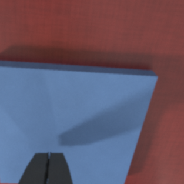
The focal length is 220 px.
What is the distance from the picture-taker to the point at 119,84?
116 mm

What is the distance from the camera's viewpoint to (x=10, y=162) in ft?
0.441

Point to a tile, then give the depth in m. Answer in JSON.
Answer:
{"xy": [67, 117], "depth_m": 0.123}

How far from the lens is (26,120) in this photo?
12.0 centimetres

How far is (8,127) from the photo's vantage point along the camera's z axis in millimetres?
121

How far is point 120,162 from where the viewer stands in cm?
14.4

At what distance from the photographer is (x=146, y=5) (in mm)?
107
